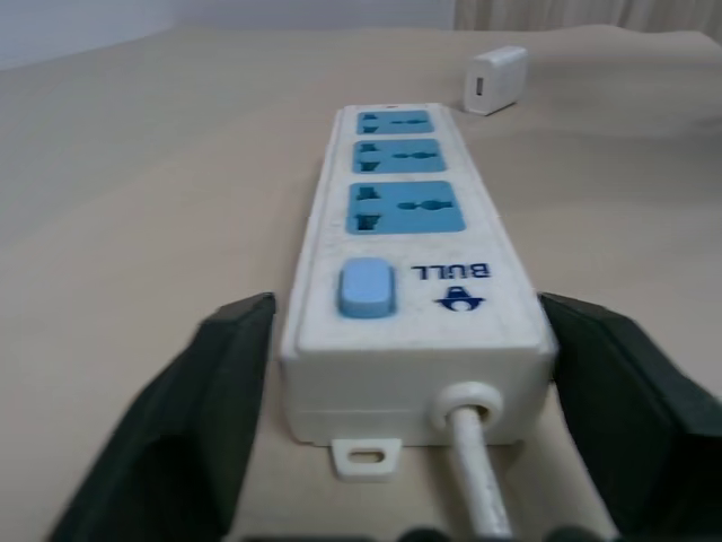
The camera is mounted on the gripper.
which one's actually smaller, the white charger or the blue switch? Format: JSON

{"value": "blue switch"}

For the white charger to reach the blue switch, which depth direction relative to the camera is needed: farther or closer? Format: JSON

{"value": "closer"}

From what you can see on screen, is the blue switch up or down from the white charger? Format: JSON

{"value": "down"}

When the white charger is moved to the blue switch, does it go right or left in the photo? Format: JSON

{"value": "left"}

